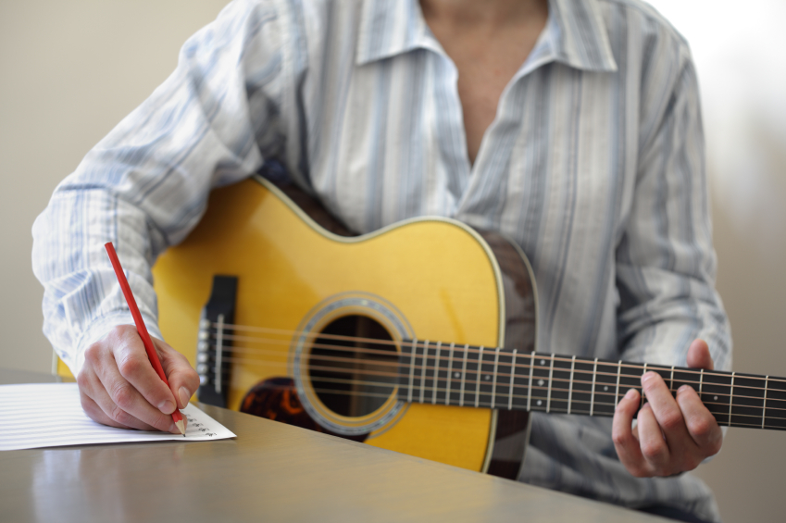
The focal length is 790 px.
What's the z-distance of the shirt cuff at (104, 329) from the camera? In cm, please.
Maybe 67.9 cm.
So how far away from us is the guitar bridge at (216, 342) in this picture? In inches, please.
Close to 33.8 in.
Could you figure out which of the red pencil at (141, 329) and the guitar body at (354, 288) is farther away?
The guitar body is more distant.
